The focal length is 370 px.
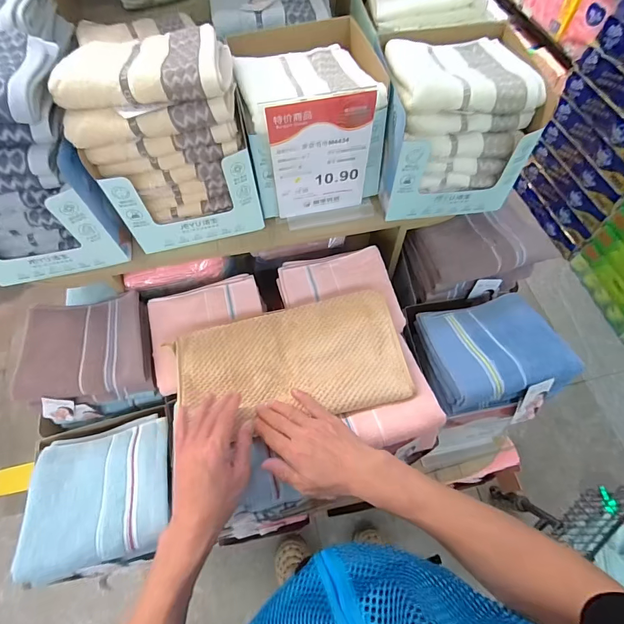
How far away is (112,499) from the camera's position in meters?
0.514

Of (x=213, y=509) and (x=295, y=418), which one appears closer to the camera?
(x=213, y=509)

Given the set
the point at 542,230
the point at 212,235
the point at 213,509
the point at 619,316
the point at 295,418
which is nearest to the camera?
the point at 213,509

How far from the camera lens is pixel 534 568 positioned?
1.082 ft

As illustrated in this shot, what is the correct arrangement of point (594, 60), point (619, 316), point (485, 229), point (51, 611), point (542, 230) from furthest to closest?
1. point (542, 230)
2. point (619, 316)
3. point (594, 60)
4. point (51, 611)
5. point (485, 229)

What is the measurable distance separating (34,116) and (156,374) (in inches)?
14.67

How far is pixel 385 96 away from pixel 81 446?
2.242 ft

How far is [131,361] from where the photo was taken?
0.581 meters

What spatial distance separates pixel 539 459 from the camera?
61.46 inches

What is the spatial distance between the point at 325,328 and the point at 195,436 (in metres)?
0.242

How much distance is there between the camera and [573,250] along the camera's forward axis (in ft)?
6.171

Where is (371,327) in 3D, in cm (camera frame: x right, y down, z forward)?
(9.3, 2.4, 57.8)

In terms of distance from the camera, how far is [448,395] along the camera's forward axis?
1.887ft

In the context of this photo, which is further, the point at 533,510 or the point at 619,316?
the point at 619,316

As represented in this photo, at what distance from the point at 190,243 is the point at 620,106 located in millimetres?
1742

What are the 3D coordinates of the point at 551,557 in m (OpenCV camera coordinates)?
(0.211, 0.216, 0.329)

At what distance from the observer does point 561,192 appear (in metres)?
1.870

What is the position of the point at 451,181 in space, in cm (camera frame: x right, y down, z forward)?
(21.4, -20.0, 57.1)

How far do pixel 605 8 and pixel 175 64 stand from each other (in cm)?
215.5

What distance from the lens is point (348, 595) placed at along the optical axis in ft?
1.223

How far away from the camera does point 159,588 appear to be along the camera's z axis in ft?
1.222

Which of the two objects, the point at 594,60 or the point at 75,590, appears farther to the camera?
the point at 594,60

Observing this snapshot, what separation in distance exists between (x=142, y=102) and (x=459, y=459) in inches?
31.06
